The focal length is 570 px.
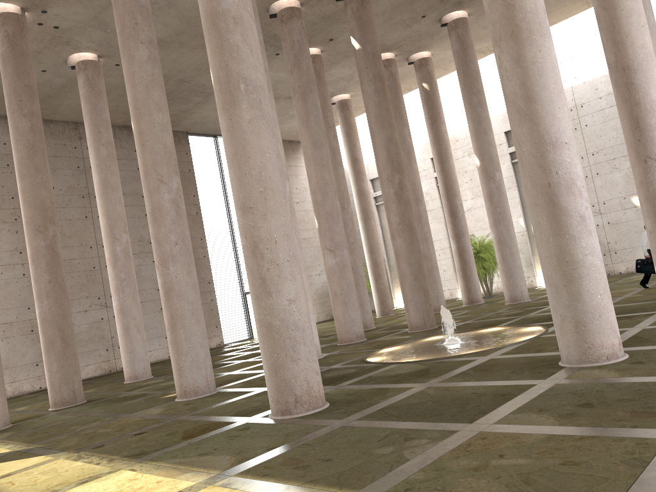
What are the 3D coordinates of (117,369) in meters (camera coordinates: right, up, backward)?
(-8.53, -5.00, -23.03)

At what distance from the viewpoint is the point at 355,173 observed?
2638cm

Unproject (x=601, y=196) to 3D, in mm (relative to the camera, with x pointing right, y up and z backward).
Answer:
(11465, 2078, -23783)

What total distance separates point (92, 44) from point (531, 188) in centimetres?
1515

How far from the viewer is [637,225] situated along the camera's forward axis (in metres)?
23.0

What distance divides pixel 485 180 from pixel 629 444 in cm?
1629

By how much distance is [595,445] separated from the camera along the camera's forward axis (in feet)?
14.9

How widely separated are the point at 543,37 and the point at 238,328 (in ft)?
74.1

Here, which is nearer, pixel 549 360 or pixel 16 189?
pixel 549 360

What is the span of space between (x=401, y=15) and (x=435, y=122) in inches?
192

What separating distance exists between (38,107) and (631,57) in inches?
549

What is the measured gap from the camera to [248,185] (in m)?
8.06

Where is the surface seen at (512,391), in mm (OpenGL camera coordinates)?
(2237, -1762, -6900)

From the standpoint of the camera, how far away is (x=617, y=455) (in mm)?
4247

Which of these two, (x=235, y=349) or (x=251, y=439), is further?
(x=235, y=349)

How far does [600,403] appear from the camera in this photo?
5654 millimetres

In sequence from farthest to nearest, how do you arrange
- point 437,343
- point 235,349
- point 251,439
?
point 235,349 > point 437,343 > point 251,439

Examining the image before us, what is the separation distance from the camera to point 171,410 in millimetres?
10432

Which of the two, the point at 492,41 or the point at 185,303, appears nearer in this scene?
the point at 492,41

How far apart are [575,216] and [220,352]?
18.1 m

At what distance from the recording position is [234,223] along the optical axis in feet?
94.2

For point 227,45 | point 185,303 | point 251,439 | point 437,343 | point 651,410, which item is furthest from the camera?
point 437,343

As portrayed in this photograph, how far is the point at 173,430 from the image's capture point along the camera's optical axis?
8503 millimetres
